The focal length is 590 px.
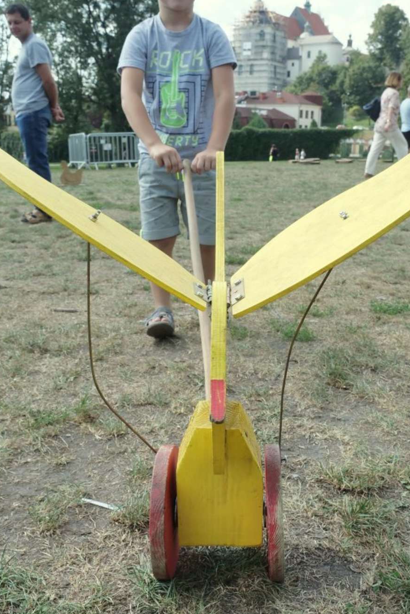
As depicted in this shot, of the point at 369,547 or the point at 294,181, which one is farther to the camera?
the point at 294,181

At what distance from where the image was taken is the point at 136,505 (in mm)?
1706

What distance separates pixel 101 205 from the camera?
25.1 feet

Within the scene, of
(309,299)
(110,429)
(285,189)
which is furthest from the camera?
(285,189)

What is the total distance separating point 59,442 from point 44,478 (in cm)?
23

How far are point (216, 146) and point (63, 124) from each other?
3787 centimetres

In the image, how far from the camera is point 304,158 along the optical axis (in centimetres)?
3353

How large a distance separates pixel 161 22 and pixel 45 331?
1.65m

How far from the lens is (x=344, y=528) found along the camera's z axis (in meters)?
1.63

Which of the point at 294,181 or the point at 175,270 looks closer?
the point at 175,270

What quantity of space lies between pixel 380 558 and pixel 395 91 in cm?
1001

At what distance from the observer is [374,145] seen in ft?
34.8

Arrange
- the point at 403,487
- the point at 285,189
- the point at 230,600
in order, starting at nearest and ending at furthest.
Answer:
the point at 230,600 < the point at 403,487 < the point at 285,189

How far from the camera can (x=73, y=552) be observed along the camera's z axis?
5.09 ft

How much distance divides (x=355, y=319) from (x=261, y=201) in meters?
5.17

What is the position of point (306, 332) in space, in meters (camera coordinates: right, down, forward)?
(0.53, 0.14, 3.12)

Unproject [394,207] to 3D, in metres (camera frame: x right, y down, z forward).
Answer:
(0.41, -0.22, 1.28)

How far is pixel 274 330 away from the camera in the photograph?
323cm

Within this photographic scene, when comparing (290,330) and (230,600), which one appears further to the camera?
(290,330)

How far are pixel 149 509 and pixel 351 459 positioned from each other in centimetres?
85

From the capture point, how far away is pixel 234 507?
1.38 metres

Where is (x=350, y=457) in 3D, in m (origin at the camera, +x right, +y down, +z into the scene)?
(0.48, 0.50, 1.97)

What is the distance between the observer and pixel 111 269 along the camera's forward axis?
15.0ft
